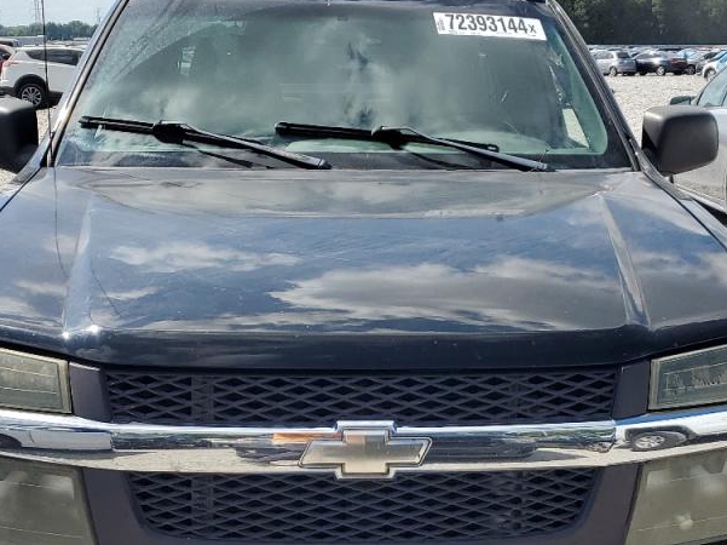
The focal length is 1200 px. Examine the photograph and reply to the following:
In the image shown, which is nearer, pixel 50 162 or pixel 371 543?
pixel 371 543

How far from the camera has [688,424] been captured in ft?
7.14

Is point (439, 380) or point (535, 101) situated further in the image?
point (535, 101)

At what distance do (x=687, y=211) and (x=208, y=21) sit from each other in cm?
166

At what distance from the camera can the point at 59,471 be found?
216 cm

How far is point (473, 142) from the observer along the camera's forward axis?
342cm

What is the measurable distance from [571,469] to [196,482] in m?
0.68

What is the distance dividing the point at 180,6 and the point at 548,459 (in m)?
2.31

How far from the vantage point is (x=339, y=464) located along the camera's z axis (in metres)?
2.10

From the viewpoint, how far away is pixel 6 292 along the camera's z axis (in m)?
2.38

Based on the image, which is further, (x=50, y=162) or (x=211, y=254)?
(x=50, y=162)

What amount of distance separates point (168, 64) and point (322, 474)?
1871 millimetres

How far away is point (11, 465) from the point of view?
2183 millimetres

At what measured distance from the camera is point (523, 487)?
7.14 feet

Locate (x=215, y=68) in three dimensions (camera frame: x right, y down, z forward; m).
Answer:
(-0.44, -0.61, 3.62)

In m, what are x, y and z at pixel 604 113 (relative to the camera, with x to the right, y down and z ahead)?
(0.73, -0.48, 3.63)

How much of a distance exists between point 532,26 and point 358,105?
76 centimetres

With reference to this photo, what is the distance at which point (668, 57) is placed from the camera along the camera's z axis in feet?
234

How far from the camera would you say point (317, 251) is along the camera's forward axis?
250cm

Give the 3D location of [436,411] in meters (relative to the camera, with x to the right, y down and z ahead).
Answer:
(0.13, 0.25, 2.14)

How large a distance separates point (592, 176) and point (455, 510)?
4.53ft
